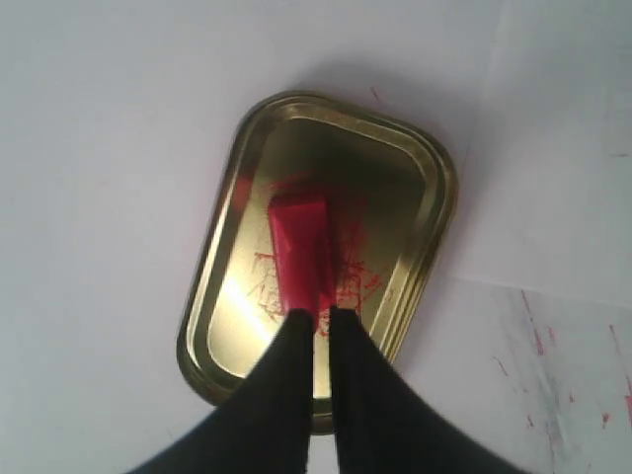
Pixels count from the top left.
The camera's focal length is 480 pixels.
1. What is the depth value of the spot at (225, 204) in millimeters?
about 188 mm
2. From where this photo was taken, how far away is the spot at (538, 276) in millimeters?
about 197 mm
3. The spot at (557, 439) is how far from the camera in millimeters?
about 215 mm
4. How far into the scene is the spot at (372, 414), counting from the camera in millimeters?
about 85 mm
